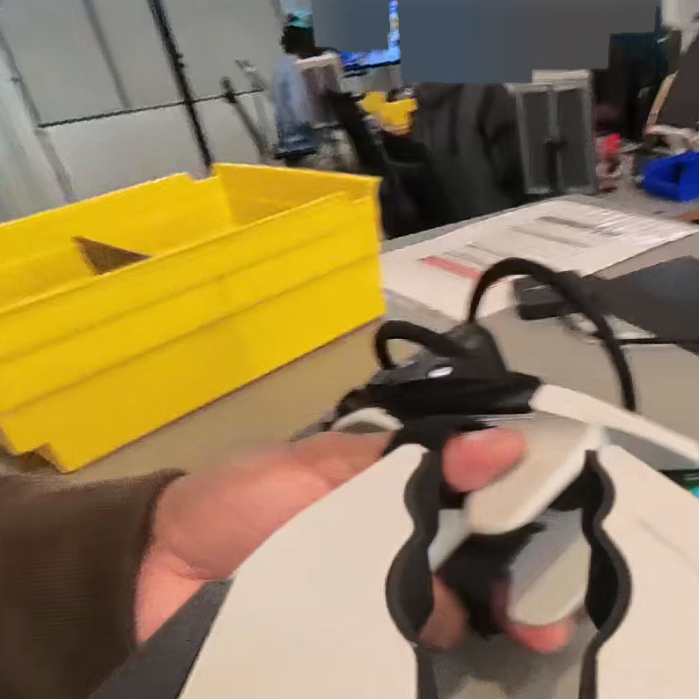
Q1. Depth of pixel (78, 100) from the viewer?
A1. Approx. 5.959 metres

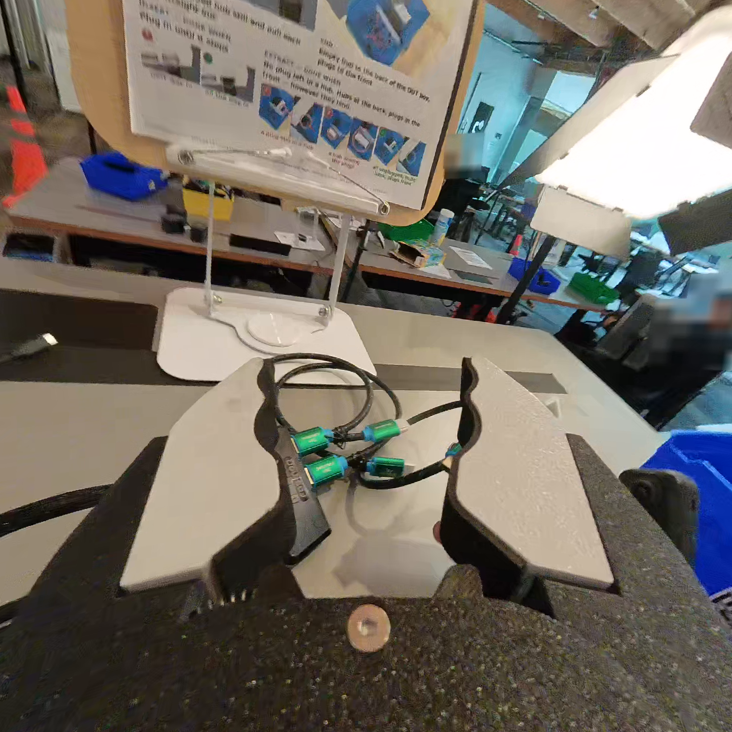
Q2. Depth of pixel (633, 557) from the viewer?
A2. Approx. 0.060 metres

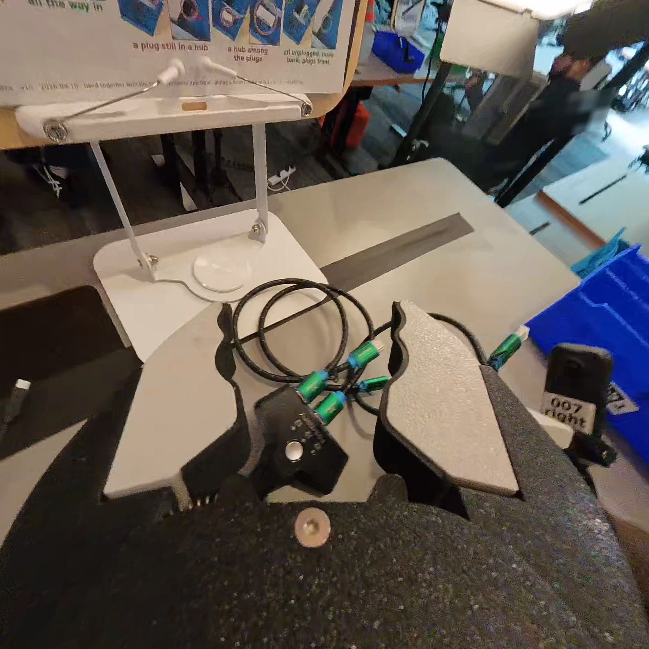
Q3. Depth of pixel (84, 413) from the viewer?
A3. Approx. 0.242 metres

